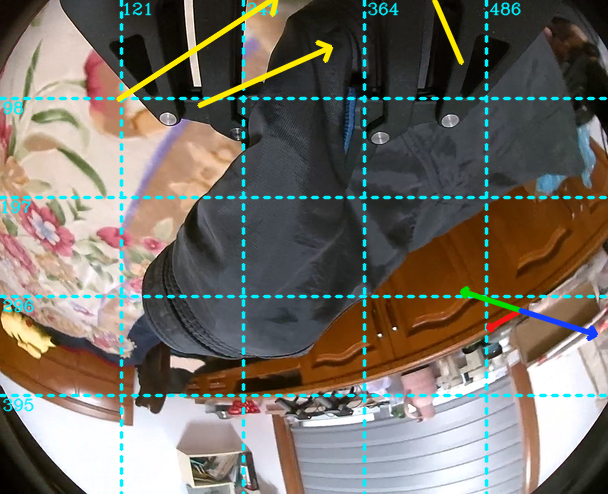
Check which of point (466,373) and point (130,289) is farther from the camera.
point (466,373)
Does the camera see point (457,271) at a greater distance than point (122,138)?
yes
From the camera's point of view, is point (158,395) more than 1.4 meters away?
no
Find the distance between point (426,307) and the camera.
roughly 0.640 meters
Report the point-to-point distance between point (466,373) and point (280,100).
roughly 1.067 meters
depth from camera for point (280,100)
roughly 0.067 meters
